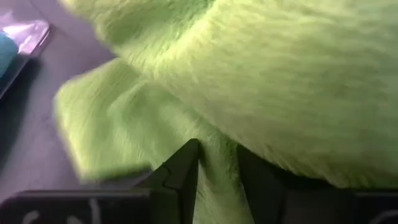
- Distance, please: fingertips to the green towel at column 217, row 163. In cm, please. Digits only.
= 1.0
